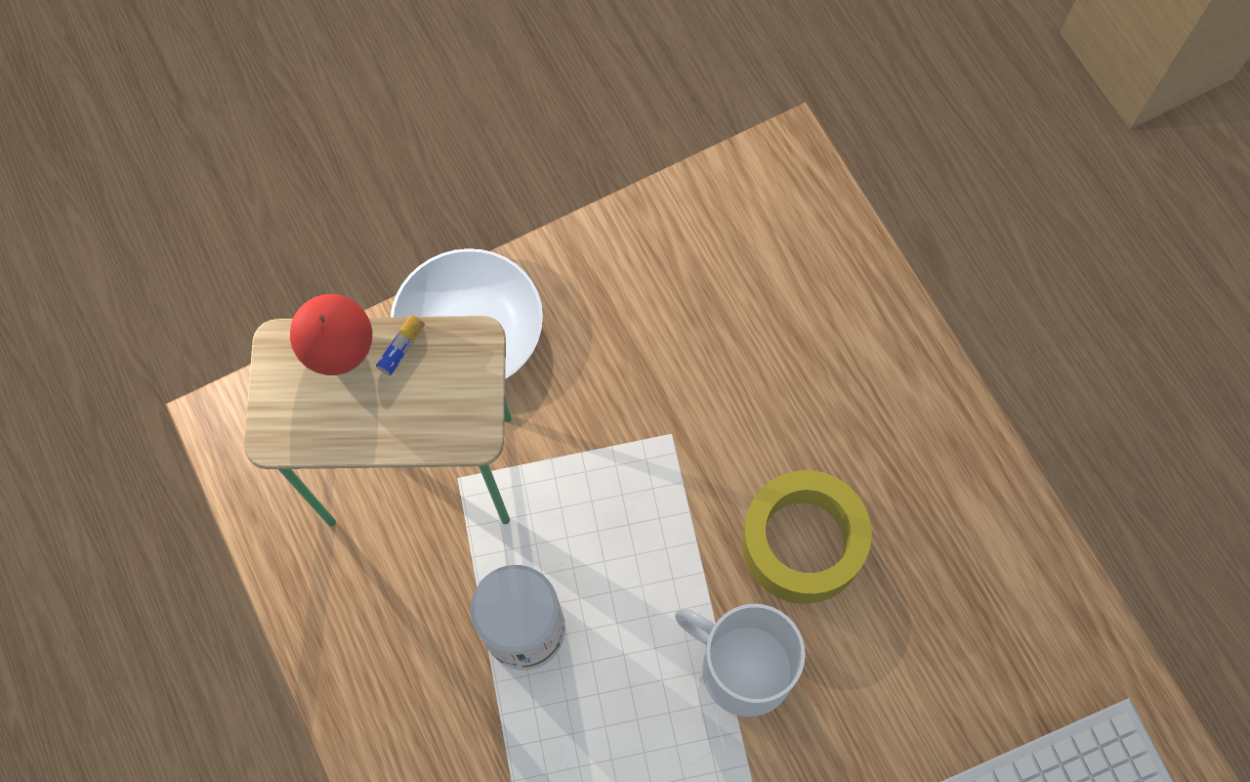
Measured from the camera, the mug at (748, 657) is 4.2 feet away.
Measured from the camera, the battery at (400, 345) is 3.7 feet away.
Measured from the camera, the can at (519, 617) is 3.9 feet away.
Measured from the camera, the surface at (858, 633) is 4.2 feet away.
Measured from the camera, the surface at (835, 314) is 4.6 feet away.
Measured from the camera, the surface at (518, 350) is 4.5 feet away.
In this photo, of the surface at (471, 163) and the surface at (415, 275), the one closer to the camera is the surface at (415, 275).
